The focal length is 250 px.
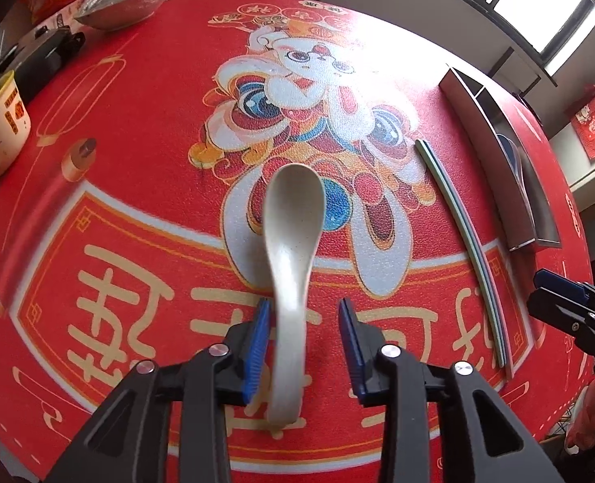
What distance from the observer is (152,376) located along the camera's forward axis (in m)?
0.061

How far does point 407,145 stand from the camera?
202mm

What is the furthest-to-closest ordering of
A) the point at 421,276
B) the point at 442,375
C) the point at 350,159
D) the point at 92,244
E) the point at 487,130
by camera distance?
the point at 487,130 > the point at 350,159 > the point at 421,276 > the point at 92,244 > the point at 442,375

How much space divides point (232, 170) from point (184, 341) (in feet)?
0.361

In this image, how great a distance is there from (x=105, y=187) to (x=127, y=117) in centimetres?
7.2

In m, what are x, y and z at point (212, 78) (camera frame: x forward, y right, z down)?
(0.188, -0.080, -0.152)

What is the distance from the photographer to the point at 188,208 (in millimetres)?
143

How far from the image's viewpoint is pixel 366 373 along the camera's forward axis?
72 mm

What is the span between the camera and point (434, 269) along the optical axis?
163 mm

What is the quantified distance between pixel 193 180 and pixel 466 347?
0.232m

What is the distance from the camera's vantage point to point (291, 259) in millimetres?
136

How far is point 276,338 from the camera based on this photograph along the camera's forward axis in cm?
11.8

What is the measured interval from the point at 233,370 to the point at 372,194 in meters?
0.147

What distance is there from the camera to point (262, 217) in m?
0.139

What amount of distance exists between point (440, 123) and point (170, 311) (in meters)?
0.316

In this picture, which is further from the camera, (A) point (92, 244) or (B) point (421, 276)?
(B) point (421, 276)

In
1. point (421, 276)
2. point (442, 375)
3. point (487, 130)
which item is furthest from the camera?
point (487, 130)

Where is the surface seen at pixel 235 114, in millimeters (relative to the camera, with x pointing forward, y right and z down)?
(176, -50, -101)

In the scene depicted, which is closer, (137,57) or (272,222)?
(272,222)

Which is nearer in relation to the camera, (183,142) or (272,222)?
(272,222)

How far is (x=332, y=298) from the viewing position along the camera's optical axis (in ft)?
0.465

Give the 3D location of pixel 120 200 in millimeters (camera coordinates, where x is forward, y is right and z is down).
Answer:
(135, -119, -28)

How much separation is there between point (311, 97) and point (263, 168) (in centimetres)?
9.6
